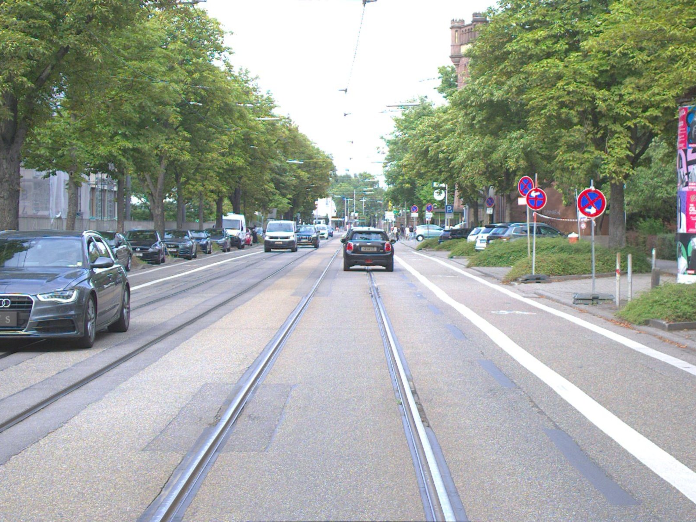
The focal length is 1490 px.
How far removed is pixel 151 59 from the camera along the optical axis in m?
48.3

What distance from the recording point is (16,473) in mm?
9060

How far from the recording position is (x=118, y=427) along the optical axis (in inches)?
436

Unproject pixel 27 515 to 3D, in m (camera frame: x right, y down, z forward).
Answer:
(-1.65, 1.30, 7.66)

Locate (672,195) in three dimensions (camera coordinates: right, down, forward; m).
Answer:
(12.92, -2.57, 59.35)

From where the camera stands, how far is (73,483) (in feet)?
28.7

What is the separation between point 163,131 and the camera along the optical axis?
5717 centimetres

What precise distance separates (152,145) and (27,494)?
158 ft

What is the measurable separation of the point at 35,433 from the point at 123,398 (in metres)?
2.20

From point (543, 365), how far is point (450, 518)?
901cm

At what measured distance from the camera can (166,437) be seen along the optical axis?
34.7 feet

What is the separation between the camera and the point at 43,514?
777cm

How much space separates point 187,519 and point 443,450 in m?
2.70

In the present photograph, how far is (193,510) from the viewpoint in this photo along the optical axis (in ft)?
26.2

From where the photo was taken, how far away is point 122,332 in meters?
20.9

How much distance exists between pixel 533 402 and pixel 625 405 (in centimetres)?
80

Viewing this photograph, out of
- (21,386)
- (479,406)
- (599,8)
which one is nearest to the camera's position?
(479,406)

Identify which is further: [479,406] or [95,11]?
[95,11]

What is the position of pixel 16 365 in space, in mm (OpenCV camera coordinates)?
(-3568, 1119, 16051)

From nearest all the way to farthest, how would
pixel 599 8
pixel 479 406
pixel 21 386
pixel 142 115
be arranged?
pixel 479 406 → pixel 21 386 → pixel 599 8 → pixel 142 115

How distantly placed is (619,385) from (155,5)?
23178 millimetres

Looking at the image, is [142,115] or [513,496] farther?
[142,115]

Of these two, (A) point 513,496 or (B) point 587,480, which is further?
(B) point 587,480
